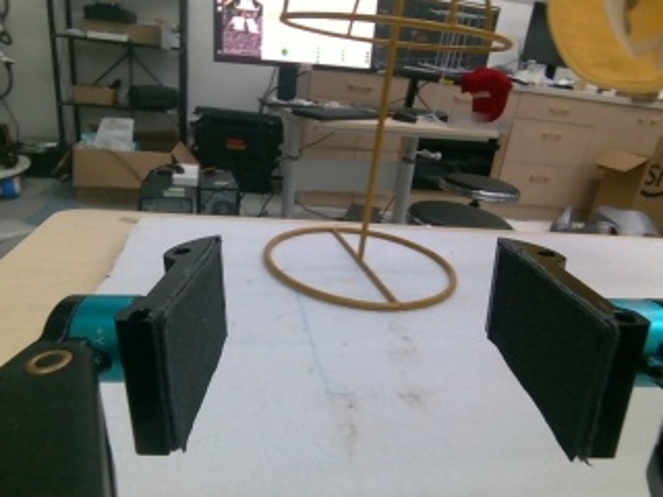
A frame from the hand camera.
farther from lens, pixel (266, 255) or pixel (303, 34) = Pixel (303, 34)
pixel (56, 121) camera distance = 8.7 ft
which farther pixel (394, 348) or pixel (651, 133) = Pixel (651, 133)
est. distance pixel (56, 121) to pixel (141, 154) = 2.6 ft
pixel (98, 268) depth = 1.2 ft
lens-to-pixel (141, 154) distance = 7.7 ft
